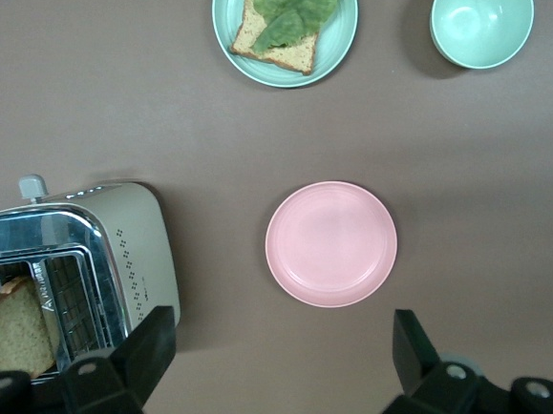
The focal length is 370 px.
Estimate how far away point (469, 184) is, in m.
0.57
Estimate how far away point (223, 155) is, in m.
0.56
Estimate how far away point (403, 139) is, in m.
0.56
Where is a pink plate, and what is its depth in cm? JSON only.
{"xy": [330, 244], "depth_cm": 57.9}
